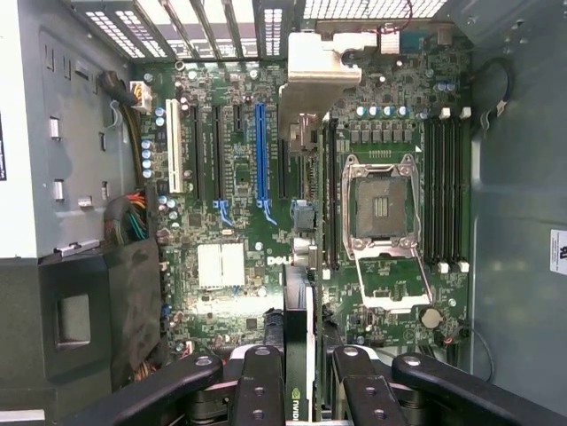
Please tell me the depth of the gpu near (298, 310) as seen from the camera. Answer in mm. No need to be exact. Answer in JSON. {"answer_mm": 131}
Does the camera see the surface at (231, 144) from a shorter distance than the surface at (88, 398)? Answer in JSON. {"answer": false}
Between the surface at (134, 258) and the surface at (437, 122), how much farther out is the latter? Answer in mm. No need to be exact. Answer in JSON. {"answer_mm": 69}
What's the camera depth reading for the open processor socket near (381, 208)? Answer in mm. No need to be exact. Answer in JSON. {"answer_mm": 343}
